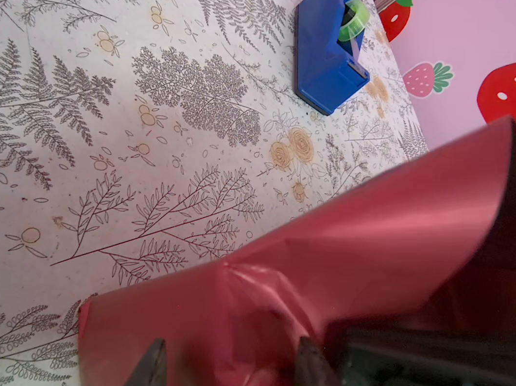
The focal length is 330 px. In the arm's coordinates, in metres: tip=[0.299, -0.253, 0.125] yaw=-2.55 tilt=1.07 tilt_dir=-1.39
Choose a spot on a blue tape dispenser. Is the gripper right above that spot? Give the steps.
Blue tape dispenser: at (331, 76)
Going straight down, the gripper lands at: (229, 357)
Offset right in the image ~ 0.192 m
Offset up in the image ~ 0.249 m
Image right, in the arm's axes = (cos(yaw), sin(yaw)) = (cos(-2.55), sin(-2.55)) = (-0.830, -0.558)
Image up, in the arm's axes = (-sin(yaw), cos(yaw)) = (0.558, -0.830)
Move = offset right * image right + offset up * image up = 0.192 * (-0.830, -0.558) + 0.249 * (0.558, -0.830) = (-0.020, -0.314) m
Target = tip + move = (0.299, -0.253) + (-0.020, -0.314) = (0.279, -0.567) m
Length of the move = sqrt((-0.020)**2 + (-0.314)**2) = 0.315 m
Lined up (within 0.02 m)? 0.315 >= 0.02, so no
